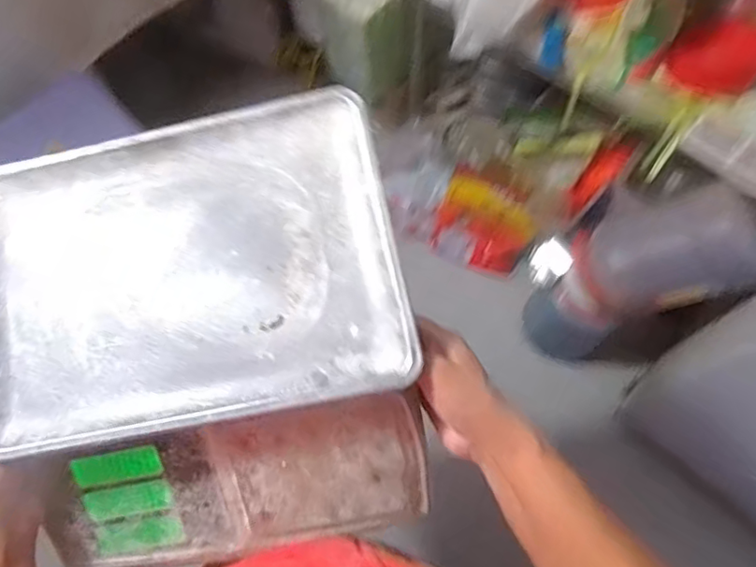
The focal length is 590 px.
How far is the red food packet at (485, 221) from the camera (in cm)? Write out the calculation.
Edge pixels: (440, 202), (531, 246)
Actual size ≈ 23.8 cm
Size in the image = √((531 − 440)² + (246 − 202)²) = 101 px
Distance from the camera = focal length × actual size ÷ size in the image = 590 × 23.8 ÷ 101 = 139.0 cm
